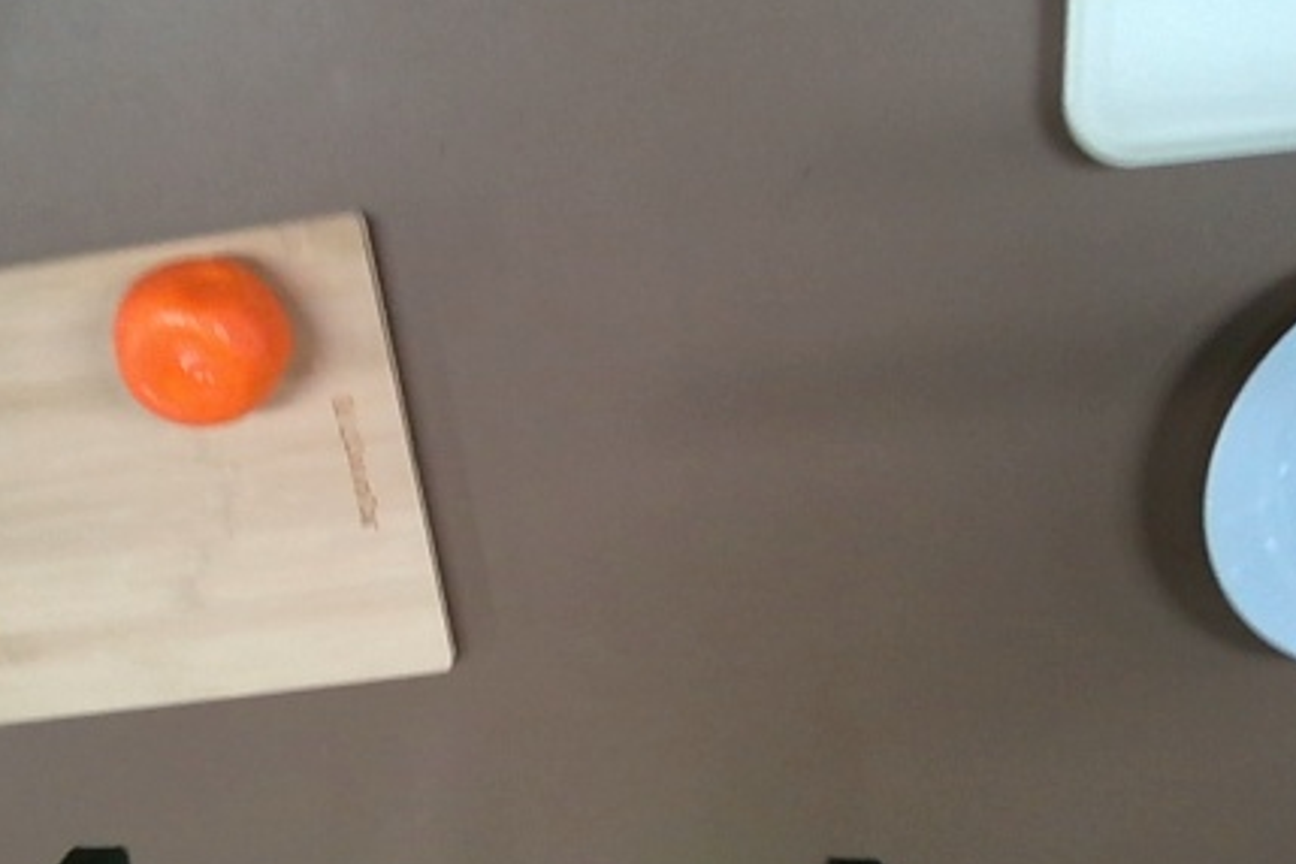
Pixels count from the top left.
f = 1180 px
- How wide do my fingers need to spread to hold the orange at pixel (x=203, y=339)?
- About 0.074 m.
- between the orange at pixel (x=203, y=339) and the wooden cutting board which is further from camera
- The wooden cutting board is the more distant one.
